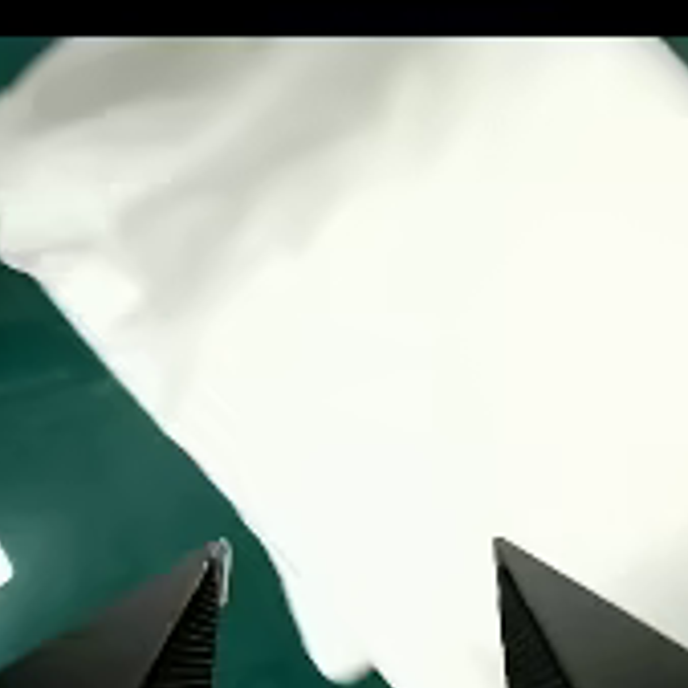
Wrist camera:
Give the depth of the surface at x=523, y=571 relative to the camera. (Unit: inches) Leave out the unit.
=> 5.8
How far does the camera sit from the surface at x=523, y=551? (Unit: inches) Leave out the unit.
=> 6.2
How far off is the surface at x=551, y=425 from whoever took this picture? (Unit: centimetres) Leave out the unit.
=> 30.1
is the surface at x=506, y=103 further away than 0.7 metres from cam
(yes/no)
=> no
